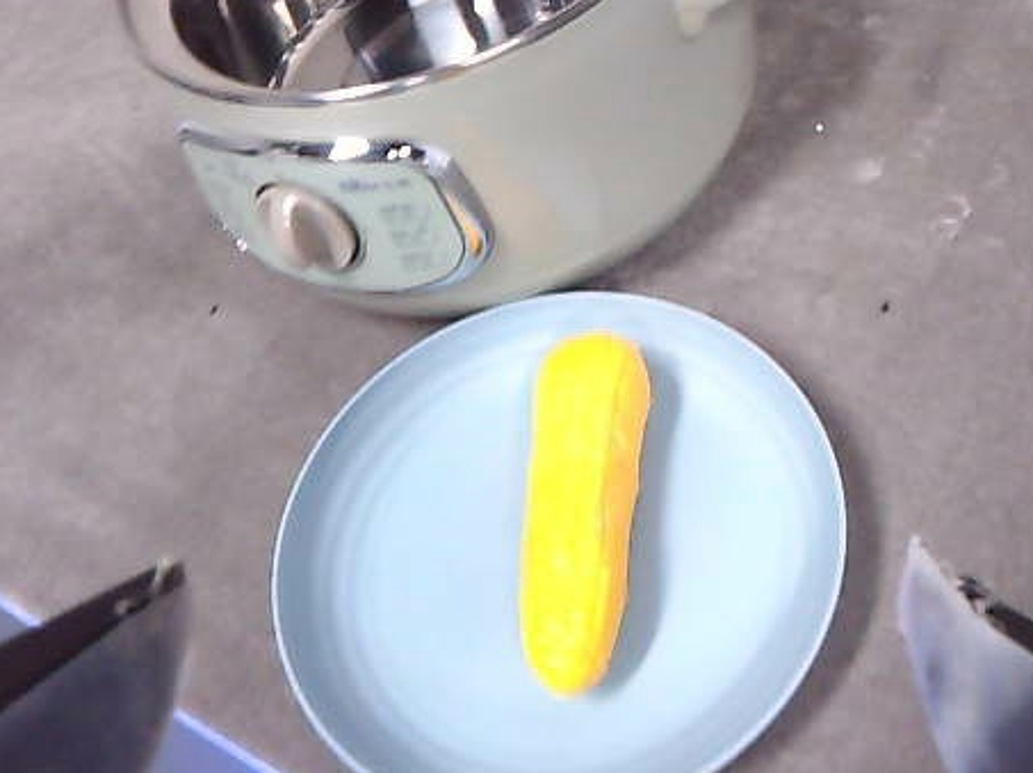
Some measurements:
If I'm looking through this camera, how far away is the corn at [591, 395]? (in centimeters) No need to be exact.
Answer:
Depth: 37cm.
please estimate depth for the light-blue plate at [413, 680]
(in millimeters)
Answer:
About 359mm from the camera.
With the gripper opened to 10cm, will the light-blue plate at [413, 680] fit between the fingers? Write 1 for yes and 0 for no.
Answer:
0
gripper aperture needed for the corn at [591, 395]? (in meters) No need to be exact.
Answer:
About 0.04m.
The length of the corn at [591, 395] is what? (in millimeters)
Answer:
That's around 130mm.
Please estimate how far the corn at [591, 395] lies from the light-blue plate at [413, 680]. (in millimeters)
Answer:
roughly 118mm
